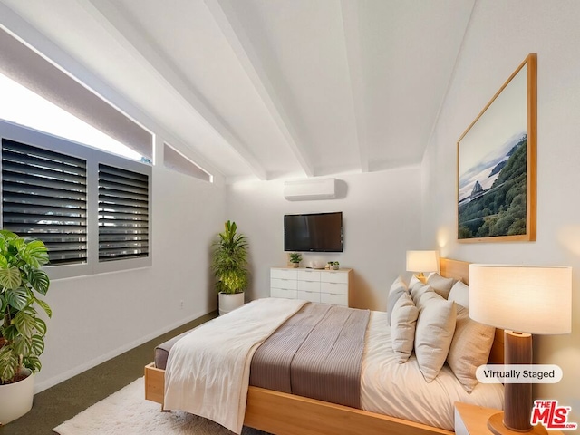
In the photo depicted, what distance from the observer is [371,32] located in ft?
7.04

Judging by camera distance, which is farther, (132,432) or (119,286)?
(119,286)

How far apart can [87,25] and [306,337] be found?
3.18 m

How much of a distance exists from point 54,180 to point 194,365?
2.21 m

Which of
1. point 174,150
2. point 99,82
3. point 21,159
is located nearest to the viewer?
point 21,159

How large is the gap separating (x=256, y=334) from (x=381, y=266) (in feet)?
9.72

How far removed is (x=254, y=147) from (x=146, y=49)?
6.75 ft

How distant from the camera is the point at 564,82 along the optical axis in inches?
40.7

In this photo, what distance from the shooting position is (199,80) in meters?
2.87

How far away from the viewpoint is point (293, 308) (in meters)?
2.75

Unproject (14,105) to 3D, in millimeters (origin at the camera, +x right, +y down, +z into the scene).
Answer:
(-2376, -964, 2262)

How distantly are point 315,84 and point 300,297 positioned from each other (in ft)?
10.5

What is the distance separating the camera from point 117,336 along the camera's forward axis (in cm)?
309

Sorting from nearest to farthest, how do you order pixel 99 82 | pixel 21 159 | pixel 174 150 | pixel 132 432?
pixel 132 432 < pixel 21 159 < pixel 99 82 < pixel 174 150

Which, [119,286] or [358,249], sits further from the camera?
[358,249]

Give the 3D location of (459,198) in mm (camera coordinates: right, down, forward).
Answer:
(1406, -161, 2174)

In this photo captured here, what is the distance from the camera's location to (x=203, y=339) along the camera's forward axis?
77.4 inches

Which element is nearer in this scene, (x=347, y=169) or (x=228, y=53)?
(x=228, y=53)

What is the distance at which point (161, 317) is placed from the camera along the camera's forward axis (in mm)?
3750

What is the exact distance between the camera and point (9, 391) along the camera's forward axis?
189cm

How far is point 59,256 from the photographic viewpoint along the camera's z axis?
2523 mm

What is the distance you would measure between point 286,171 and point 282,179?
0.61 ft

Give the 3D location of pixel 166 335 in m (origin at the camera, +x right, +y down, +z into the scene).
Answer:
(-1.73, 1.65, 3.67)
